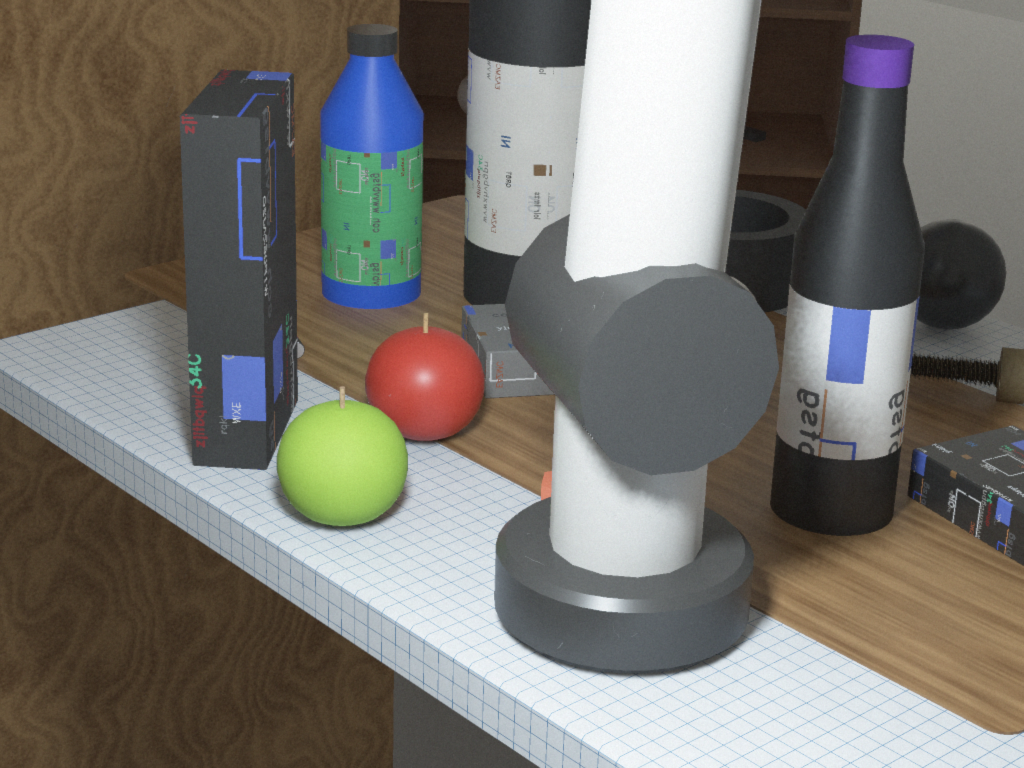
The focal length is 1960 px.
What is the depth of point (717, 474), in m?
0.994
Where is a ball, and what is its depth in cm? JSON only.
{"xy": [959, 274], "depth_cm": 115.6}
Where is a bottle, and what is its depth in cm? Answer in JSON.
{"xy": [371, 178], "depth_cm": 116.3}
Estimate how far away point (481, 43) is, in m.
1.140
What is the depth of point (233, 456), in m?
0.983
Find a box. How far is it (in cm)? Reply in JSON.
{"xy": [240, 266], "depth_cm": 94.3}
